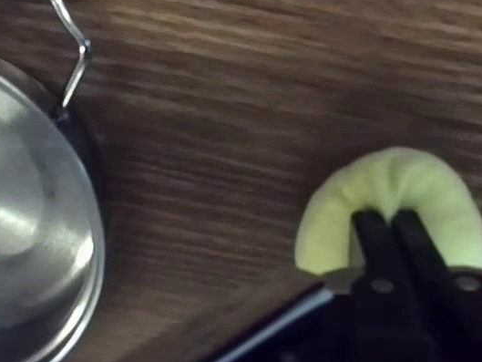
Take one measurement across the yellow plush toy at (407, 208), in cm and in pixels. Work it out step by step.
True size ≈ 4.3 cm
Opposite edges: (303, 213), (476, 205)
Size in the image = √((476 − 303)² + (213 − 205)²) = 173 px
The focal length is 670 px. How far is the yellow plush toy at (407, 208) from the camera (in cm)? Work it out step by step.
Depth = focal length × true size / size in the image = 670 × 4.3 / 173 = 16.7 cm
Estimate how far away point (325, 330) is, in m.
0.11
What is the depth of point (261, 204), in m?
0.19
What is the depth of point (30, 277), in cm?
19.1
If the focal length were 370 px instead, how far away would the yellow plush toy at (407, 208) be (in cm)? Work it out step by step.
Depth = focal length × true size / size in the image = 370 × 4.3 / 173 = 9.2 cm
